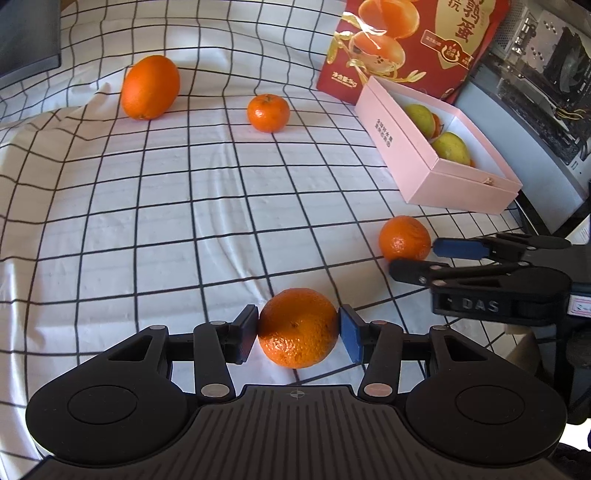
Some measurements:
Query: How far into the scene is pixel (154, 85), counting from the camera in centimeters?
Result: 23.3
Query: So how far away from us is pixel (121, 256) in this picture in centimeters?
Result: 17.7
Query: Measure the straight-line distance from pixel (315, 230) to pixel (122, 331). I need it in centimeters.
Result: 17.0
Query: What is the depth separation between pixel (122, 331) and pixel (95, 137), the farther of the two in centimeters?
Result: 8.9
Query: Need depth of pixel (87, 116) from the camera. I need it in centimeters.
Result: 24.1
